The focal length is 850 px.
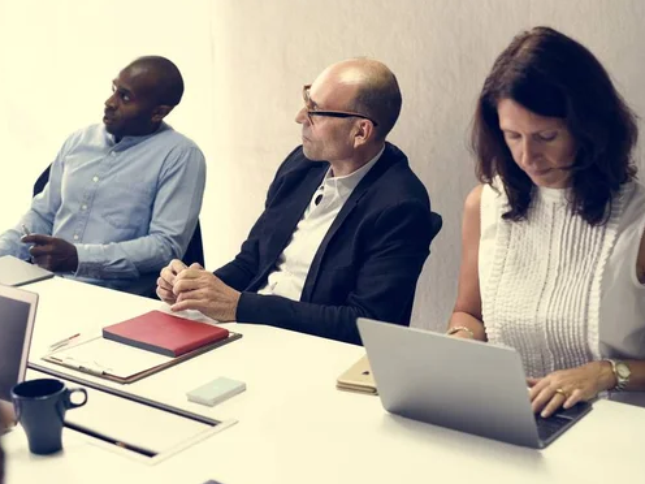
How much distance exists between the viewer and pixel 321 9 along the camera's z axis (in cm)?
306

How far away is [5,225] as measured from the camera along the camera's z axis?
4.21 m

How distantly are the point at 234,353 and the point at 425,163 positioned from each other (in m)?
1.35

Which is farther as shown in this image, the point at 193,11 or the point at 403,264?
the point at 193,11

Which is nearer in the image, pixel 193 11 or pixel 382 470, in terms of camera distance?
pixel 382 470

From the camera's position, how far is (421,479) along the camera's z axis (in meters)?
1.24

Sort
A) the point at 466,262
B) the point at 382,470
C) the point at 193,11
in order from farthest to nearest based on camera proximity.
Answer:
the point at 193,11 > the point at 466,262 > the point at 382,470

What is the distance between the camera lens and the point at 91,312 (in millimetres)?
2064

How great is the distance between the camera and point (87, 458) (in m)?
1.31

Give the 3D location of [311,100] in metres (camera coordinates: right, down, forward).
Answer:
(-0.03, -0.40, 2.39)

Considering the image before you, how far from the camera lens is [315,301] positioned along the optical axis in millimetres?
2226

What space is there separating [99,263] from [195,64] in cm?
130

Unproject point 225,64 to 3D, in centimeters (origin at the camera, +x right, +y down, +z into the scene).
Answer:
(-40, -73, 345)

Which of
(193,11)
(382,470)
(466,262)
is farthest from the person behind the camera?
(193,11)

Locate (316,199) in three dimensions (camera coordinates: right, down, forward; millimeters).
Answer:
(-17, -122, 2434)

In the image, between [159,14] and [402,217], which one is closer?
[402,217]

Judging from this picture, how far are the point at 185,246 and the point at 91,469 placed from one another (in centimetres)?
154

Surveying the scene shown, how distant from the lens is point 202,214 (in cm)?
370

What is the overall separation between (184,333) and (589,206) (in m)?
0.90

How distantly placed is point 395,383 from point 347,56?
1852mm

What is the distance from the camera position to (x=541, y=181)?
1827 millimetres

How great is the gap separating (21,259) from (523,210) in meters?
1.65

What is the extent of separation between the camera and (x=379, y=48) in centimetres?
293
